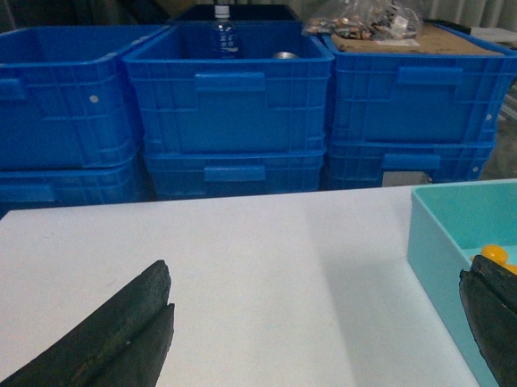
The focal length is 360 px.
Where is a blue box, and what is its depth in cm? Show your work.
Pixel: (259, 103)
Endpoints: (135, 89), (325, 86)
Apparent span = √((325 − 135)² + (89 − 86)²) = 190 px
Real span ≈ 29.1 cm
Depth = focal length × real span ÷ apparent span = 360 × 29.1 ÷ 190 = 55.1 cm
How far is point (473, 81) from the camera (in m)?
0.608
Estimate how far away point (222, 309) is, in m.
0.395
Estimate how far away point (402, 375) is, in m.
0.329
